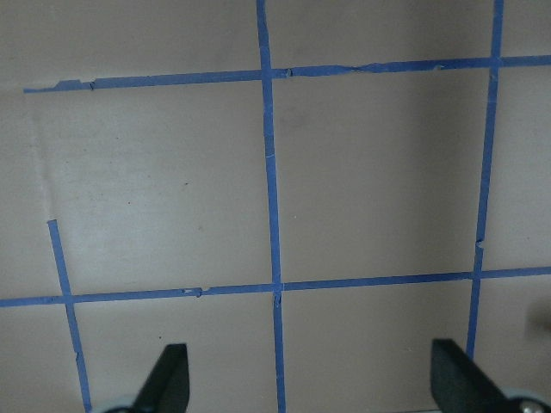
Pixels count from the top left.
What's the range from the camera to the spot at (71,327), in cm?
That's 48.2 centimeters.
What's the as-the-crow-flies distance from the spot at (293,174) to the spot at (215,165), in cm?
My estimate is 8.5 centimeters.
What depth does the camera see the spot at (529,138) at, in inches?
The depth is 17.2 inches.
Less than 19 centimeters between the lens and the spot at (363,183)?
No.
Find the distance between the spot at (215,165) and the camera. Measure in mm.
I'd estimate 437 millimeters.
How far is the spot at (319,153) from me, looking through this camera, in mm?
I'd say 436 millimeters.
